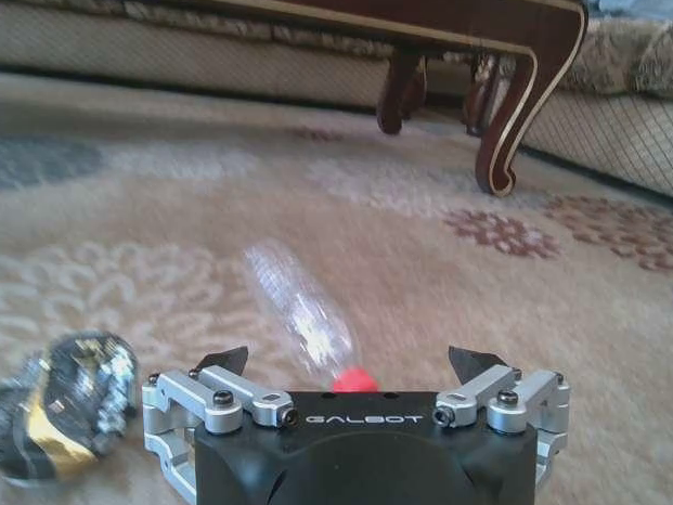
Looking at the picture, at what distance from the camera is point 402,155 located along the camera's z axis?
1283 millimetres

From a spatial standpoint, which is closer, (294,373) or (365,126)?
(294,373)

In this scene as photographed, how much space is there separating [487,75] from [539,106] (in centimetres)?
97.6

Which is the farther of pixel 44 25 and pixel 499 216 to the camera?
pixel 44 25

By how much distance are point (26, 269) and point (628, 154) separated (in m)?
1.43

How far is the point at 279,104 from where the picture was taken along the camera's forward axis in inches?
75.35

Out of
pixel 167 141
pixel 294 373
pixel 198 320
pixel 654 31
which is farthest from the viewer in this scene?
pixel 654 31

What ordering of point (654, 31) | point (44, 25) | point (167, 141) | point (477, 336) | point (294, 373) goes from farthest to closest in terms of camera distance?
point (44, 25) → point (654, 31) → point (167, 141) → point (477, 336) → point (294, 373)

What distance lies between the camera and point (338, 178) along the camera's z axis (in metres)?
0.95

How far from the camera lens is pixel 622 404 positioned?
0.39 m

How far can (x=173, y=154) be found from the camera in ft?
3.07

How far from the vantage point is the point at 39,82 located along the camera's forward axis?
1.53 m

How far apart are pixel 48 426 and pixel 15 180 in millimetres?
586

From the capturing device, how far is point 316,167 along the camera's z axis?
1.00 meters

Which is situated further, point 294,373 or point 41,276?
point 41,276

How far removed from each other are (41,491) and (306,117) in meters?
1.60

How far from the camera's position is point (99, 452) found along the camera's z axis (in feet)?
0.80

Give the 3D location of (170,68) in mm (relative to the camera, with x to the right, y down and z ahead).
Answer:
(-673, -746, 1706)

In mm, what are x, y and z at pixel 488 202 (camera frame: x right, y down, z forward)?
(337, -112, 951)

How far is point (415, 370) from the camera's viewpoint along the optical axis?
39.3cm

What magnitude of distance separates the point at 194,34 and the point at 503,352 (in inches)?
67.63

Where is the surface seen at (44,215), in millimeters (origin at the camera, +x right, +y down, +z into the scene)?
(-400, -51, 570)

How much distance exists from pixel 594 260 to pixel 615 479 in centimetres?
49.1
